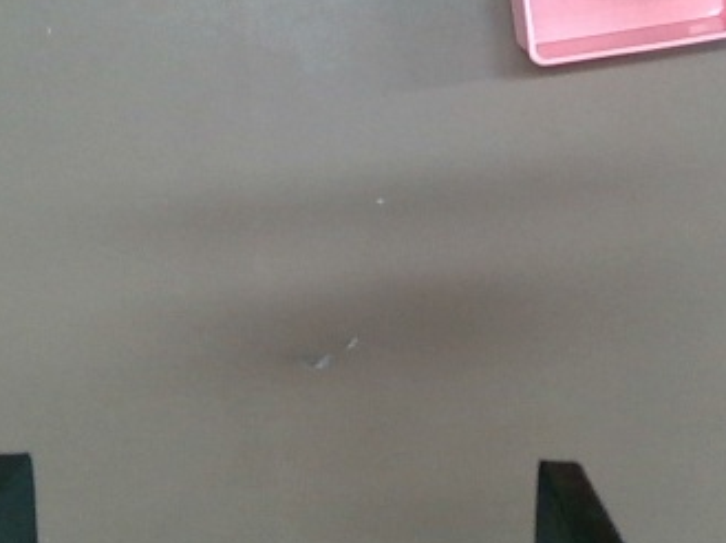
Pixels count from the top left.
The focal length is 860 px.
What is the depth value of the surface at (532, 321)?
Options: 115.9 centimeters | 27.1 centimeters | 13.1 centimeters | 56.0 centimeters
56.0 centimeters
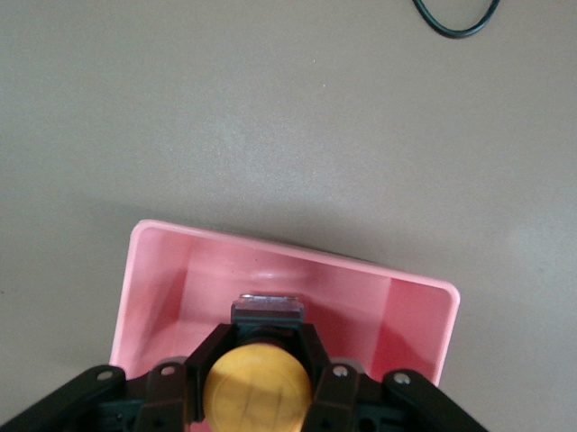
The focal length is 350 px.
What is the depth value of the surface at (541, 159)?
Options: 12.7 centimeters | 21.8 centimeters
21.8 centimeters
